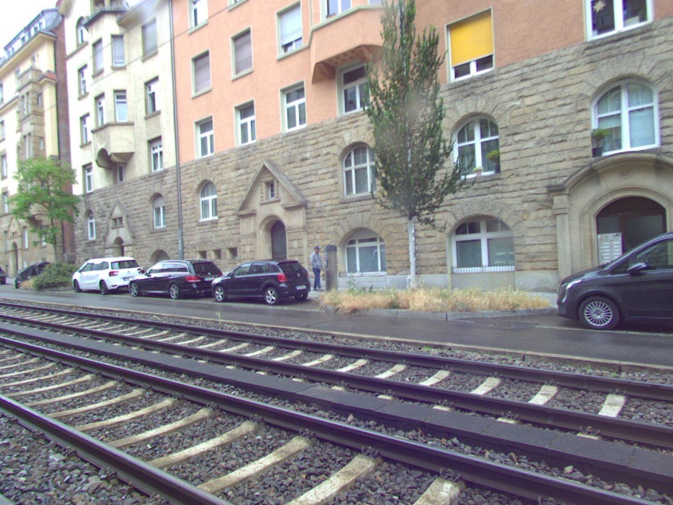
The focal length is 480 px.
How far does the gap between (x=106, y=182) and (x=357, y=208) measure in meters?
19.9

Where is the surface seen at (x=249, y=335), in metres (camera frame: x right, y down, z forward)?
(-1.66, 1.54, 9.08)

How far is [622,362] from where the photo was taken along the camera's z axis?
943cm

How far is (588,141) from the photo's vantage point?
1418cm

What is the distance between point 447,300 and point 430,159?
170 inches

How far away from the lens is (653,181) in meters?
13.3

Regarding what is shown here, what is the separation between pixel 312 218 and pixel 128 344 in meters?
12.0

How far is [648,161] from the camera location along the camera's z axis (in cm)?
1333

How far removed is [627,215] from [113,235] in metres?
27.2

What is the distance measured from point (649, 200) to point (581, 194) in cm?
164

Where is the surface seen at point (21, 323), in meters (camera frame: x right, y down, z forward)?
(-8.29, 1.82, 12.13)

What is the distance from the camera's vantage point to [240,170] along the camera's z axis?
22.8 m

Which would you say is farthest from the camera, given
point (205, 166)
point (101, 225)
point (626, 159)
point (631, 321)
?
point (101, 225)

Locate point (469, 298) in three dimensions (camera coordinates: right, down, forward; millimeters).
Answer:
(3183, 1090, 11927)

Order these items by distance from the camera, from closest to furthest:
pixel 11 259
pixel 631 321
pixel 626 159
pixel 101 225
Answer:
pixel 631 321 < pixel 626 159 < pixel 101 225 < pixel 11 259

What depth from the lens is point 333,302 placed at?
13751 millimetres

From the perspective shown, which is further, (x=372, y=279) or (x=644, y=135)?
(x=372, y=279)

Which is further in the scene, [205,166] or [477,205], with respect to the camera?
[205,166]

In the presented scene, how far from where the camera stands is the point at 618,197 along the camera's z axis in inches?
548

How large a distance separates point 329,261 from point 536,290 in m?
6.52

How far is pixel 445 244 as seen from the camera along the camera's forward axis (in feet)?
54.8

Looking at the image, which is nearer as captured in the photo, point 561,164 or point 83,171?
point 561,164

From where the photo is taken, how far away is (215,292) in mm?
16901
